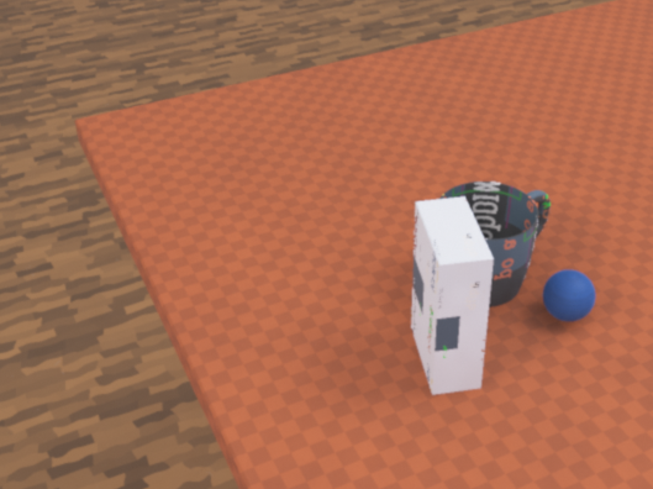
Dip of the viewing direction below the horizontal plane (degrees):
38 degrees
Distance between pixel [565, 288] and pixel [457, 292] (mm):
129 mm
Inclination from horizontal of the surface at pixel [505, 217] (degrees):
86 degrees
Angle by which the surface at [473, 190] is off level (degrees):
89 degrees
